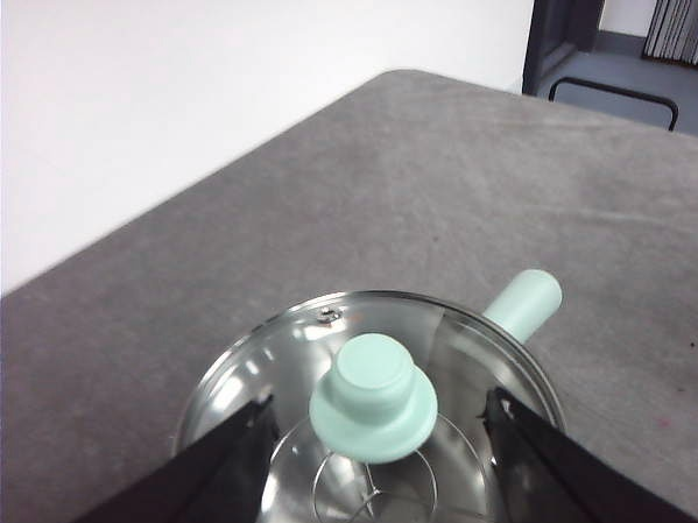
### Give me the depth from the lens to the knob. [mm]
187 mm

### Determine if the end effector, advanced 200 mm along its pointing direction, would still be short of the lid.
No

